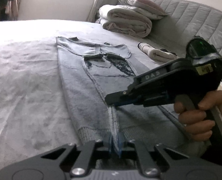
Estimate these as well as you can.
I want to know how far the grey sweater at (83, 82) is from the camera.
9.7 inches
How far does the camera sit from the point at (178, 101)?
5.8 inches
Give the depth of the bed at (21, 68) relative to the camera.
9.6 inches
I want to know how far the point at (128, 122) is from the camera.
7.2 inches
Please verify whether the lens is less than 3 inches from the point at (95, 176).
yep
